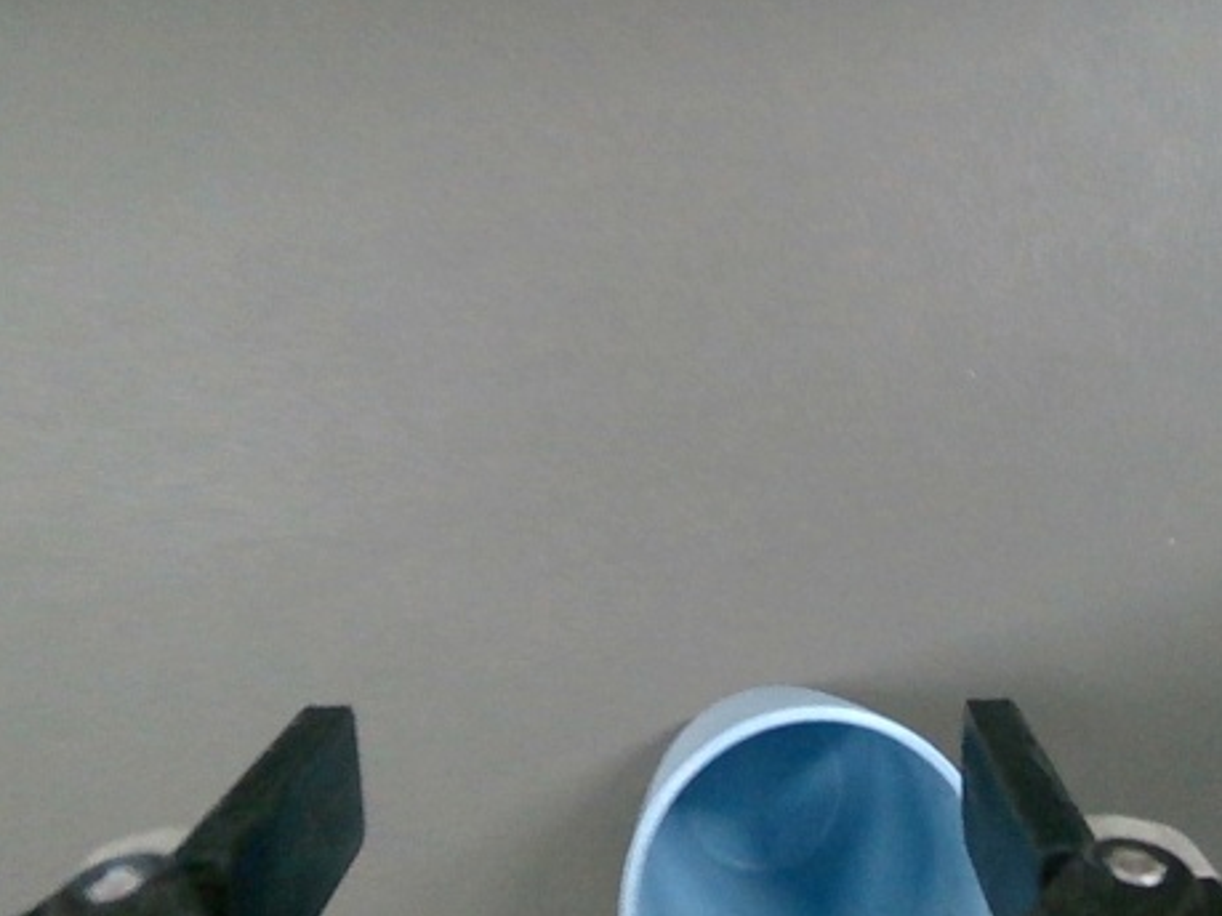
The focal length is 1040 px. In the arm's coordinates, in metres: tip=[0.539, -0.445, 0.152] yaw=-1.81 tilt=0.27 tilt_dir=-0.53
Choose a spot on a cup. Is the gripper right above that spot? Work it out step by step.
Cup: at (789, 882)
Going straight down, the gripper lands at: (659, 668)
Error right in the picture ≈ 0.038 m
Error up in the picture ≈ -0.062 m
Picture right, in the arm's axes = (cos(yaw), sin(yaw)) = (cos(-1.81), sin(-1.81)) = (-0.237, -0.972)
Picture up, in the arm's axes = (-sin(yaw), cos(yaw)) = (0.972, -0.237)
Move = error right × picture right + error up × picture up = 0.038 × (-0.237, -0.972) + (-0.062) × (0.972, -0.237) = (-0.069, -0.022) m
Target = tip + move = (0.539, -0.445) + (-0.069, -0.022) = (0.470, -0.467) m
Distance to move = √((-0.069)² + (-0.022)²) = 0.072 m
Lined up (within 0.02 m)? 0.072 ≥ 0.02, so no
